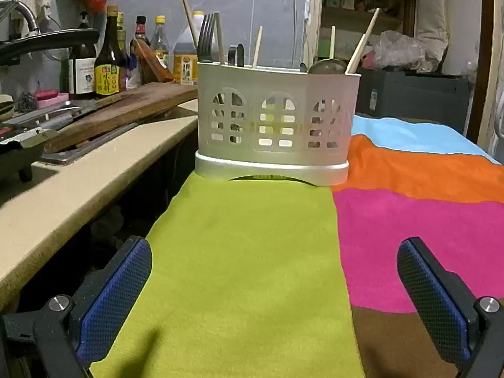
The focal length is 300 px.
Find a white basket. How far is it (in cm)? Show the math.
Pixel: (265, 121)
Endpoints: (198, 119), (350, 131)
Size in pixels = √((350 − 198)² + (131 − 119)²) = 152 px
Physical size ≈ 17.5 cm
Depth = focal length × physical size ÷ size in pixels = 300 × 17.5 ÷ 152 = 34.5 cm
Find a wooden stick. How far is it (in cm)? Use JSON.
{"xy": [355, 61], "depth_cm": 34.6}
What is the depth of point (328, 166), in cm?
34.6
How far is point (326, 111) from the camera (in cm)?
32.2
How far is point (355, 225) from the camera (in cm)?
24.9
